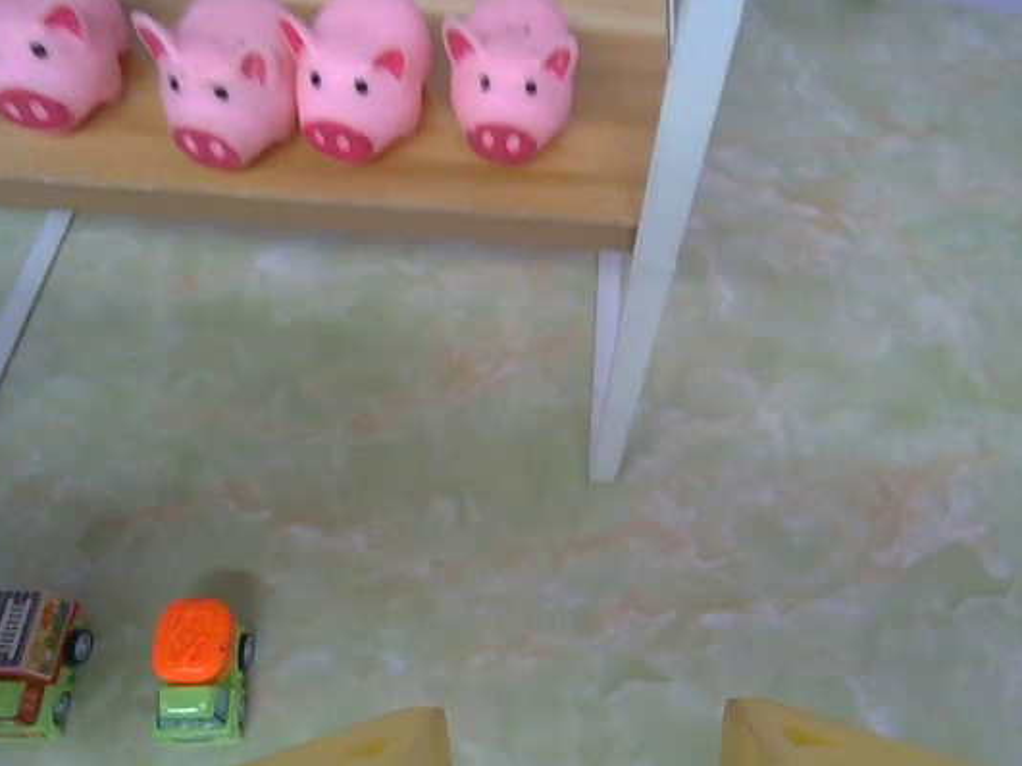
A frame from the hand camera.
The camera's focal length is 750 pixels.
The white shelf leg at (10, 328) gets reached by a sideways scan starting at the image centre if the scan goes which way, right or left?
=> Left.
Which way, right or left in the camera view, would the white shelf leg at (10, 328) need to slide to close the horizontal gap with the orange-topped car at (203, 645)?
=> Right.
Rotating the picture 90 degrees counterclockwise, which would sit farther right, the white shelf leg at (10, 328) or the orange-topped car at (203, 645)?
=> The orange-topped car.
